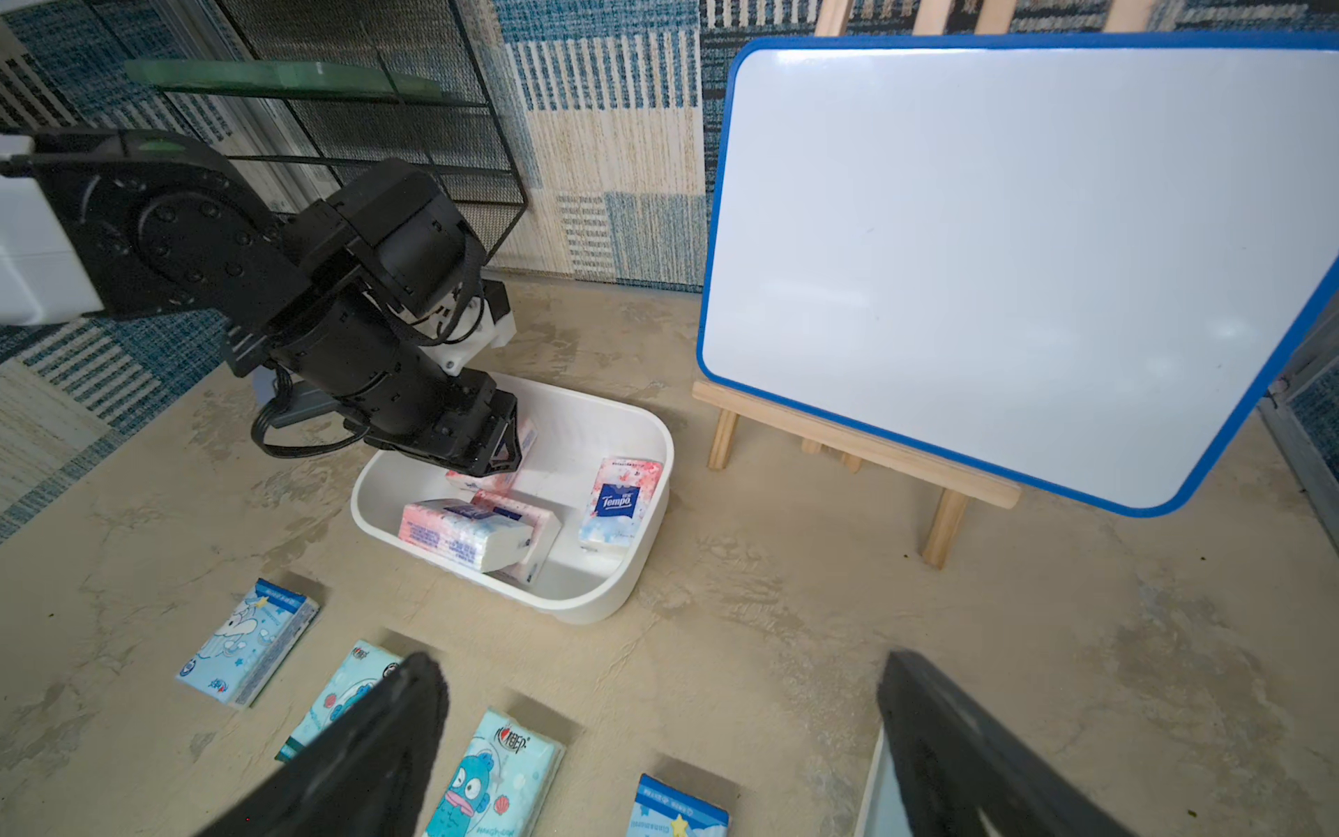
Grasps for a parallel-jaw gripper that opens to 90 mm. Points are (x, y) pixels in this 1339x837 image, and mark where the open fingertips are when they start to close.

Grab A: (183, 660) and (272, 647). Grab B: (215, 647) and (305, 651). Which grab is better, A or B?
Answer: B

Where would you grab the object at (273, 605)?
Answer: [[198, 701], [283, 580]]

